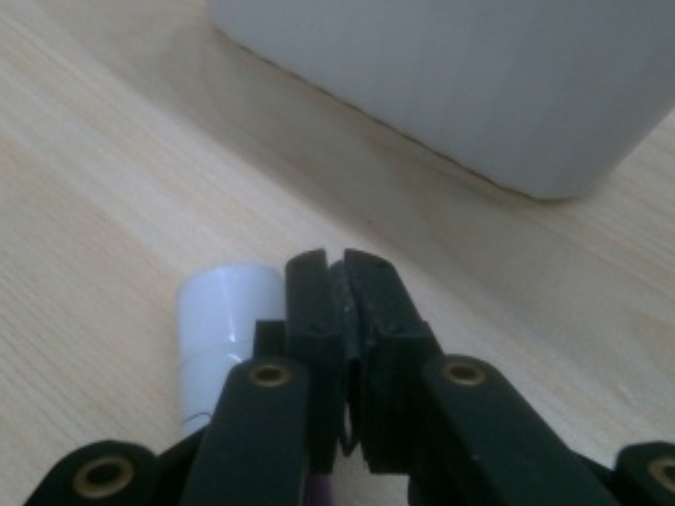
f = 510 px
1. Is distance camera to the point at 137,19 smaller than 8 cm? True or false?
false
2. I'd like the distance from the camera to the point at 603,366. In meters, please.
0.134 m
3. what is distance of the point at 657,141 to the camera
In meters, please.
0.164 m
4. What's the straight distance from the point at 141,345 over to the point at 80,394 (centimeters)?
1.9 cm
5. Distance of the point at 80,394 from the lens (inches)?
4.8 in
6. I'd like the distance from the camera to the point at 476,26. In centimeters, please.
11.6 cm
